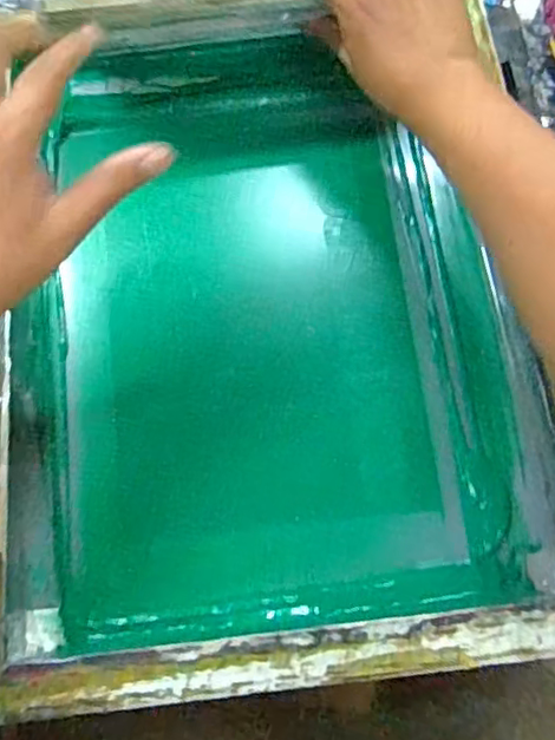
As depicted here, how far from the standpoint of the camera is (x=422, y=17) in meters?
0.389

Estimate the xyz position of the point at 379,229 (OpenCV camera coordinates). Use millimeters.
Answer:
(77, -109, 506)

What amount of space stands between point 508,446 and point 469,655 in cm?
13.6

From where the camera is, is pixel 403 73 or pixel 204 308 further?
pixel 204 308

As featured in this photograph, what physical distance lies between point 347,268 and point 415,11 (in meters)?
0.183

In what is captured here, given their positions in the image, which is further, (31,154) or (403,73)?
(403,73)

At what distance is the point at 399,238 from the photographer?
50.3cm

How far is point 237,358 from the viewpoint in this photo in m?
0.500

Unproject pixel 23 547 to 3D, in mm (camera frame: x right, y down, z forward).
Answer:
(-167, 113, 456)

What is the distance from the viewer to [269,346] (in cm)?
49.9

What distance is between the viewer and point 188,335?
501mm

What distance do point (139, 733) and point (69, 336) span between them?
263 mm

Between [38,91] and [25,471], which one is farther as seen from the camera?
[25,471]

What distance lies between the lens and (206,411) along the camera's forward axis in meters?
0.494

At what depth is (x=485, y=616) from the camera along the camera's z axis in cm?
41.4

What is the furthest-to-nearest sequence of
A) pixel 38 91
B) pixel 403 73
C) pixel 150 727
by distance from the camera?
pixel 150 727 > pixel 403 73 > pixel 38 91

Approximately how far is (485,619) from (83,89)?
477 millimetres

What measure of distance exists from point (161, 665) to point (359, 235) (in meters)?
0.318

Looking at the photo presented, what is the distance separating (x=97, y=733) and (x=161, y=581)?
96 mm

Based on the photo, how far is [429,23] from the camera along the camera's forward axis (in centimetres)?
38.9

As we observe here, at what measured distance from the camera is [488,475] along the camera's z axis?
465mm

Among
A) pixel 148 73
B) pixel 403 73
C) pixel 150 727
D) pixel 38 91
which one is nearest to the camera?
pixel 38 91

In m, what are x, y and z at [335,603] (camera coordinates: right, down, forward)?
(0.037, 0.146, 0.450)
